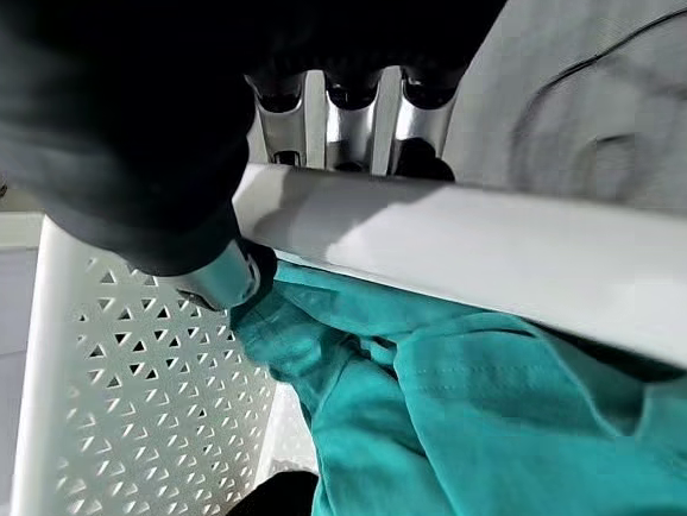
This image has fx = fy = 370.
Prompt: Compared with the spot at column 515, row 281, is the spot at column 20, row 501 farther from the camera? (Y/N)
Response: Y

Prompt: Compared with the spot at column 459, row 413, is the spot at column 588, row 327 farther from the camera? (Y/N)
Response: N

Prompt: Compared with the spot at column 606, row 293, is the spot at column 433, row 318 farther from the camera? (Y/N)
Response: Y

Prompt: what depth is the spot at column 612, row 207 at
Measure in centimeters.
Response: 7.2

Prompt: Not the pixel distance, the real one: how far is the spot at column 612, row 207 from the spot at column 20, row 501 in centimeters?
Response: 18.3

